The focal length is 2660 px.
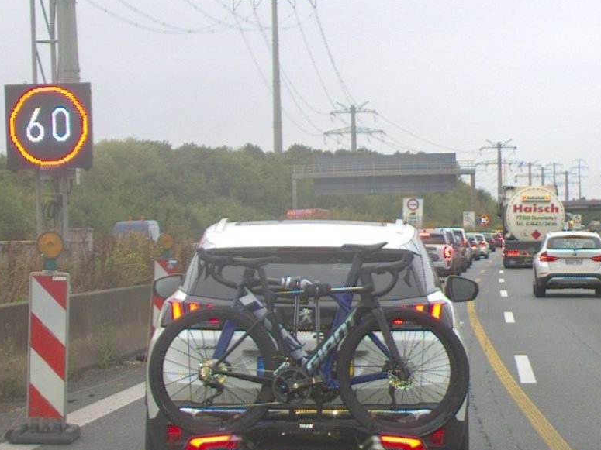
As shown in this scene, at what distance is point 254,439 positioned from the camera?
44.3ft

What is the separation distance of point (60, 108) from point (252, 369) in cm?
2081

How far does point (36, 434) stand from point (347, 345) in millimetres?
5347

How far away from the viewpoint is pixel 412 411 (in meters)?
14.0

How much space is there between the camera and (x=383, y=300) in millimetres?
13447

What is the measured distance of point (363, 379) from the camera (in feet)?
44.4

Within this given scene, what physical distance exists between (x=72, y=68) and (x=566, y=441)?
55.8 ft

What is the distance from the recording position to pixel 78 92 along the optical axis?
34621mm

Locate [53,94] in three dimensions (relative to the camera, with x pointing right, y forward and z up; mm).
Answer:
(-3220, 34626, 1696)

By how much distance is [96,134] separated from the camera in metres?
34.7

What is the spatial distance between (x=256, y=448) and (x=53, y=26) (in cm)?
2193

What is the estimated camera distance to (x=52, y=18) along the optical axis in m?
34.8

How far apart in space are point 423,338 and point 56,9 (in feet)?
69.6

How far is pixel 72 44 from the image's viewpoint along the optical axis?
115ft

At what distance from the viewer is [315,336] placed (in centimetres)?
1388

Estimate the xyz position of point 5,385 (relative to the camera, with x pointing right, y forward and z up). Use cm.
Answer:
(-249, 2249, -135)

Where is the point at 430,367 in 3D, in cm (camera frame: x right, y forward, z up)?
(67, 1358, -73)

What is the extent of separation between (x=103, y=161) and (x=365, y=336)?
21.4 metres
